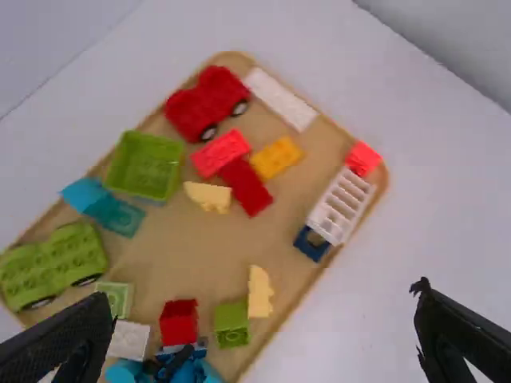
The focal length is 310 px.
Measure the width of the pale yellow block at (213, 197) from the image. approx. 26mm
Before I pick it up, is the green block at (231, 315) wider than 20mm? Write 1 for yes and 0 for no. 1
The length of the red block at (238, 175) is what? approx. 62mm
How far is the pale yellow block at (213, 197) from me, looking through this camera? approx. 321mm
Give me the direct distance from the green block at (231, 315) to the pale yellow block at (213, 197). approx. 118mm
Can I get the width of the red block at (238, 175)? approx. 34mm
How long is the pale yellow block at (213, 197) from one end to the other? approx. 45mm
